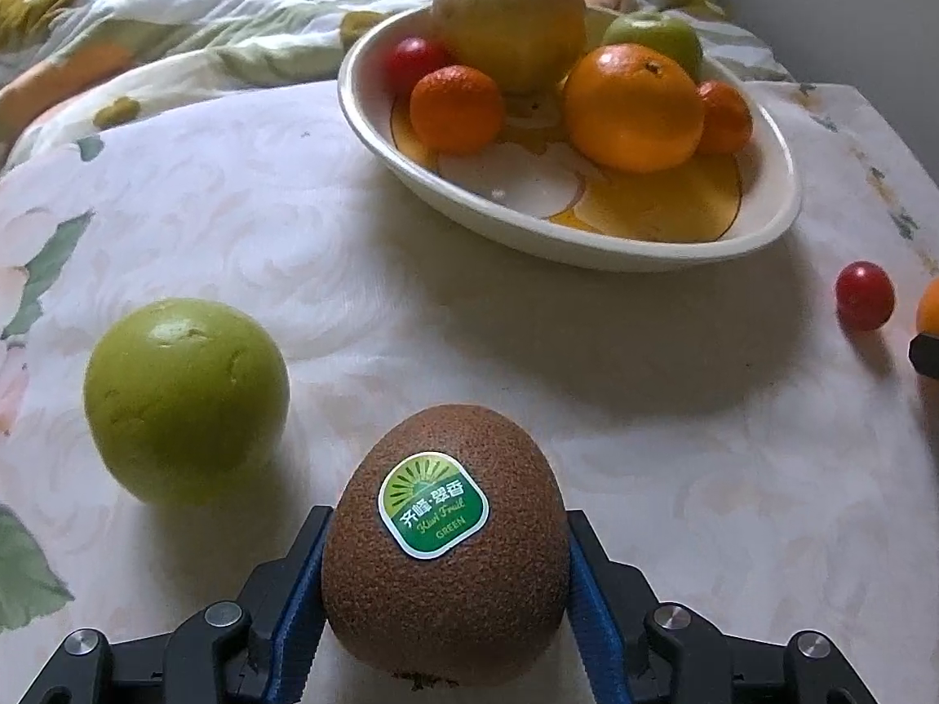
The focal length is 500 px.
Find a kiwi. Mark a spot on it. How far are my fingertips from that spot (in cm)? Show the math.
Where the fingertips would meet: pixel (449, 523), depth ≈ 13.1 cm
Kiwi: pixel (444, 545), depth ≈ 8.4 cm
Ahead = object depth − fingertip depth = 8.4 − 13.1 = -4.7 cm
Right of the fingertips ≈ -0.1 cm
Down from the fingertips ≈ -0.8 cm
Total distance = √(ahead² + right² + down²) = √((-4.7)² + (-0.1)² + (-0.8)²) = 4.8 cm
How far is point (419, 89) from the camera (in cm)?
16.3
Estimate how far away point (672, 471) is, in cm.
14.1
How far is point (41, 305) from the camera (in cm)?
15.8
